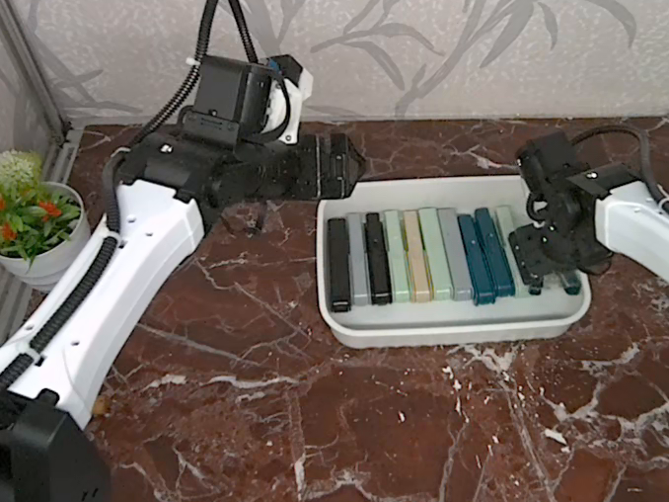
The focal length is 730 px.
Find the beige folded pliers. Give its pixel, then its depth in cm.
(420, 286), 99.1 cm
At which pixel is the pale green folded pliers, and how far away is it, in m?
(430, 221), 1.060 m
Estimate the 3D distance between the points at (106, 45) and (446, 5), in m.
0.538
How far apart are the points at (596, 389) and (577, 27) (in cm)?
54.9
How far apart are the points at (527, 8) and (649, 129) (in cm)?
31.3
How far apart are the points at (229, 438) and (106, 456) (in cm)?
14.9
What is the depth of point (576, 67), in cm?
119.9
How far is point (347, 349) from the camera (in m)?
0.959
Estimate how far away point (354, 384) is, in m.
0.940
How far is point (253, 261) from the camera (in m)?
1.058
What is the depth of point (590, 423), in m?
0.901
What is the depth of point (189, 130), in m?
0.627
